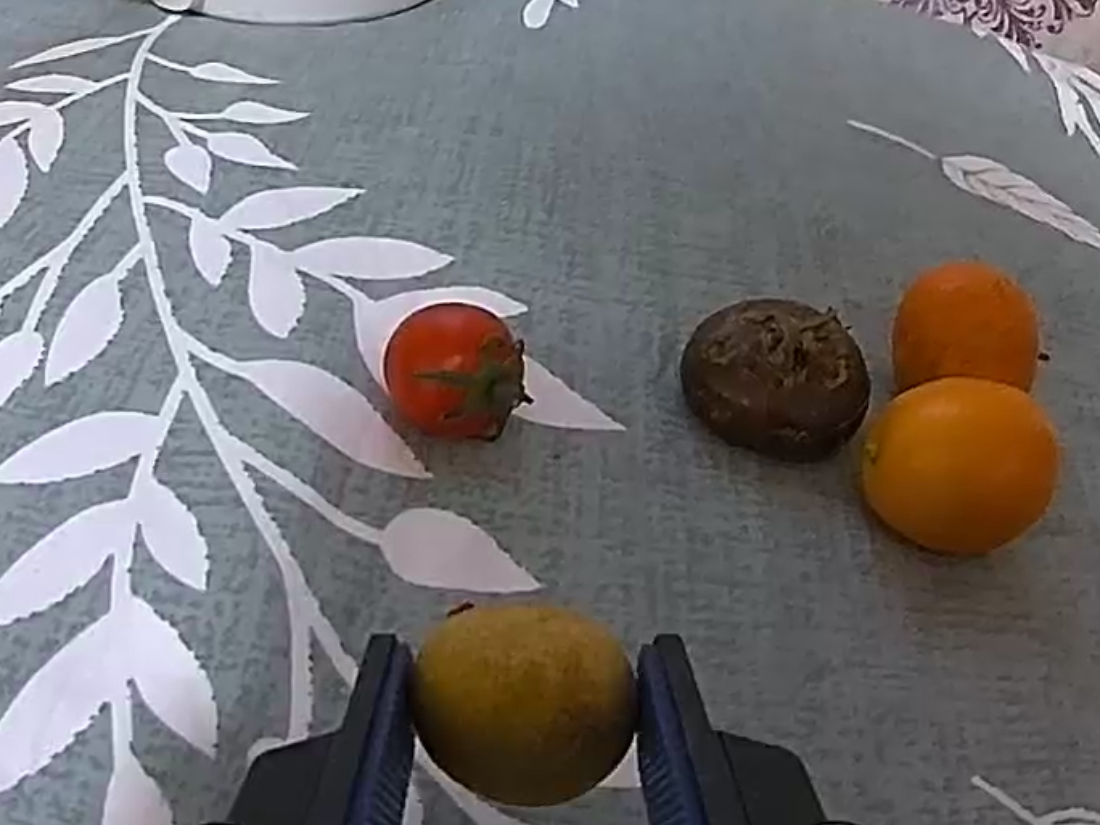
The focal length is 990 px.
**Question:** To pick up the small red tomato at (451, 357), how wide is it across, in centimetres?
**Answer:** Around 2.7 centimetres.

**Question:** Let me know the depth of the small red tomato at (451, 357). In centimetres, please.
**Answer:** Around 18.8 centimetres.

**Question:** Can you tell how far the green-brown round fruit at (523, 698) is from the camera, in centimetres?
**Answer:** Around 10.9 centimetres.

